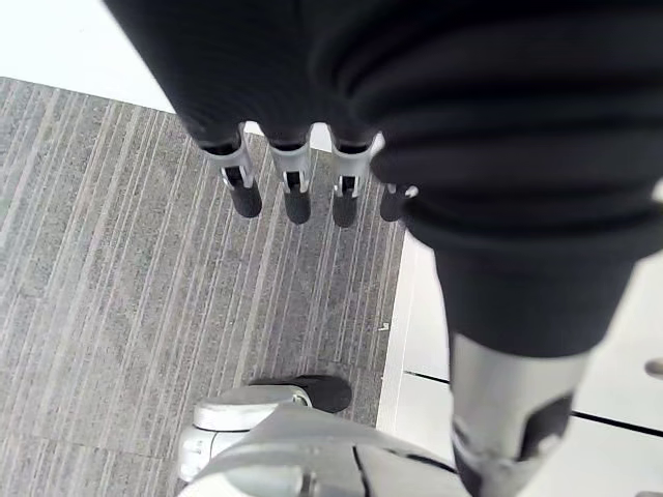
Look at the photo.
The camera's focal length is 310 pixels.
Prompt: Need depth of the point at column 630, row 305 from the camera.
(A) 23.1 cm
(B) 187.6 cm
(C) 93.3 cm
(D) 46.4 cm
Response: A

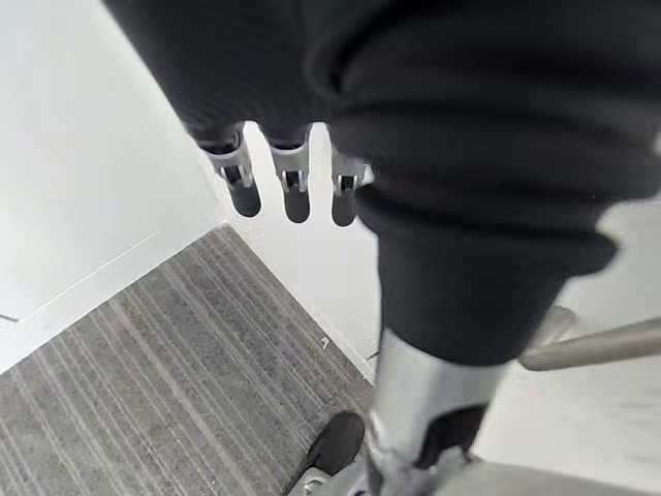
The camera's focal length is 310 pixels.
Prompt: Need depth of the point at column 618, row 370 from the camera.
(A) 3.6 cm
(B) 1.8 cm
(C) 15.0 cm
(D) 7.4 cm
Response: C

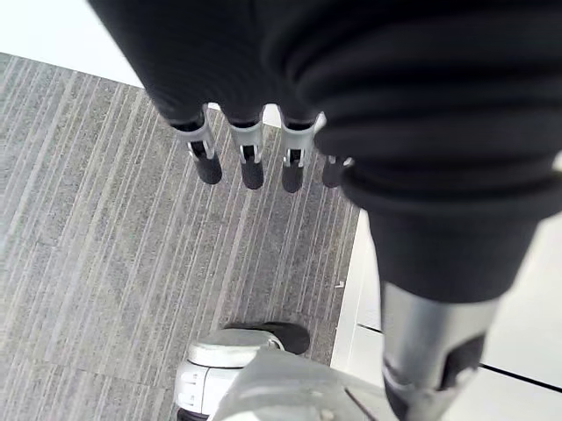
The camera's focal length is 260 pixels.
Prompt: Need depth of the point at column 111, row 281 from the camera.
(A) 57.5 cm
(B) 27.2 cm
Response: A

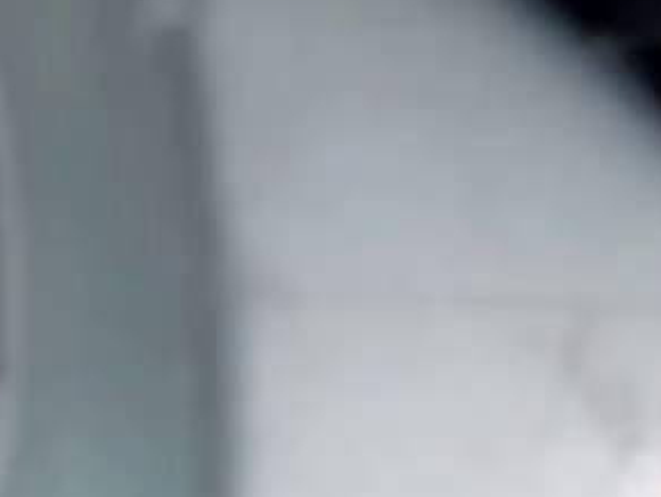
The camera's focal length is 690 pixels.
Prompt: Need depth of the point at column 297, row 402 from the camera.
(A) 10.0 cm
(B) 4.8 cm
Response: B

